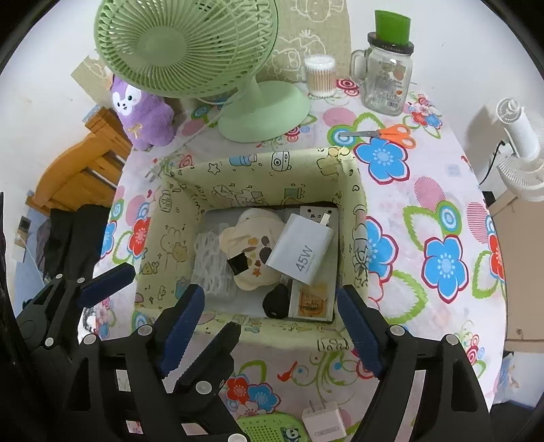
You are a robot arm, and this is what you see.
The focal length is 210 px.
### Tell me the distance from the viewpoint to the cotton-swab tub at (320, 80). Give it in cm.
29.4 cm

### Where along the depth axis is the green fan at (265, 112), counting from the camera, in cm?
31.6 cm

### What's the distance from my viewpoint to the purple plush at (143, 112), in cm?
30.9 cm

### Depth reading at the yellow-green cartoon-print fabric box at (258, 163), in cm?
18.4 cm

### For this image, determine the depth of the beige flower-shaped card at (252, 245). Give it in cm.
21.8 cm

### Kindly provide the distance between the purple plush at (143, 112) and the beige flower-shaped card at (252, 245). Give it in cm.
35.5 cm

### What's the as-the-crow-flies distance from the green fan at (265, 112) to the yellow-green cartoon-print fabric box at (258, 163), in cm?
19.3 cm

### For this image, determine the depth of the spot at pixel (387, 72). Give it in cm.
20.6 cm

